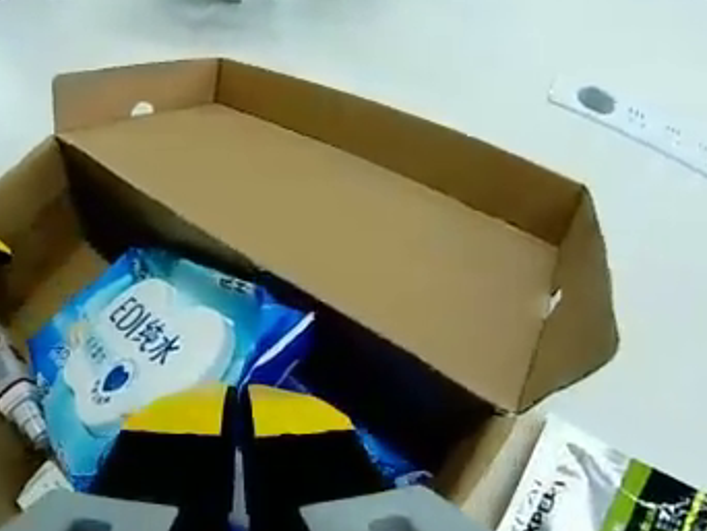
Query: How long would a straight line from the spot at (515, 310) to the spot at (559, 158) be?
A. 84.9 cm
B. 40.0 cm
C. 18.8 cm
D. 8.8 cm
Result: C.
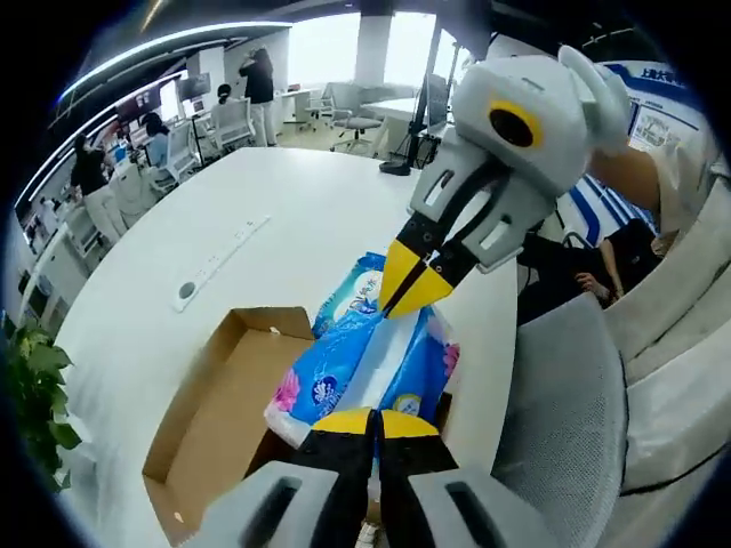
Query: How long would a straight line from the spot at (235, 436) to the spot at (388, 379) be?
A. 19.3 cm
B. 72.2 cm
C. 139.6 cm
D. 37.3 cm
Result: A.
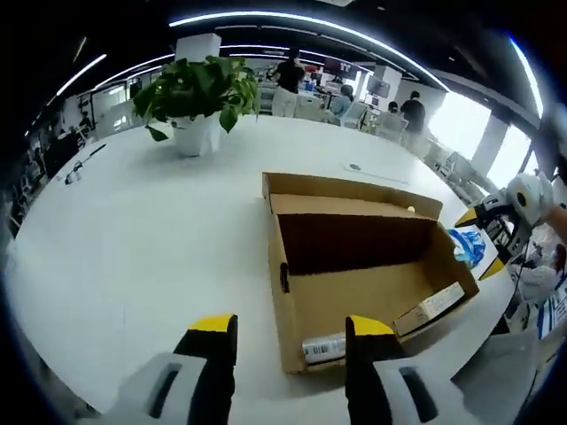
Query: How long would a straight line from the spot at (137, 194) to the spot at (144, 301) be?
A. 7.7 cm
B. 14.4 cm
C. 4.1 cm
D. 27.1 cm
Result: D.
